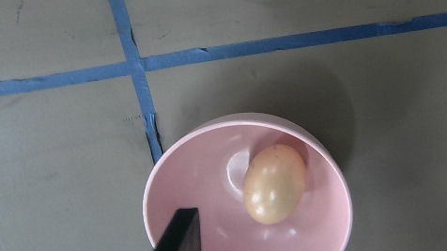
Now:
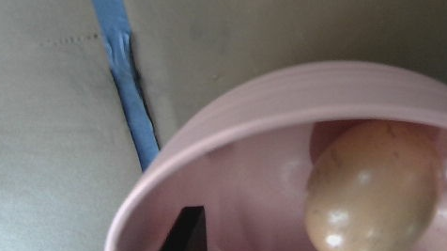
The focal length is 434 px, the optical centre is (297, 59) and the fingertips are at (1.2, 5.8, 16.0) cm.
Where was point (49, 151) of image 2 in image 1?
[114, 180]
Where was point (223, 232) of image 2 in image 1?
[208, 222]
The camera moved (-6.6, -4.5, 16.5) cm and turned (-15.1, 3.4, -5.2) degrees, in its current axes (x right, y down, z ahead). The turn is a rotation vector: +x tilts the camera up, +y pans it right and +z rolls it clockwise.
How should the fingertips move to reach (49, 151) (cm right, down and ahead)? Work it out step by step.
Same point in image 1: (114, 180)
Lens distortion: small
Corrected for the turn = (114, 180) rotated by (15.1, -3.4, 5.2) degrees = (84, 46)
Shift in y = 46 - 151 = -105 px
Pixels from centre = 46 - 59 = -13 px
Depth = (focal length * move down - pixels from centre * move ahead) / shift = (434 * (-4.5) - (-13) * 16.5) / (-105) = (-1953 - (-214.5)) / (-105) = -1738.5 / (-105) = 16.6 cm
Right of the camera = (x - centre x) * depth / focal length = (49 - 297) * 16.6 / 434 = -9.5 cm
Down from the camera = (y - centre y) * depth / focal length = (151 - 59) * 16.6 / 434 = 3.5 cm
Offset = (right, down, depth) - fingertips = (-9.5, 3.5, 16.6) - (1.2, 5.8, 16.0) = (-10.7, -2.3, 0.6) cm
Between the fingers? no
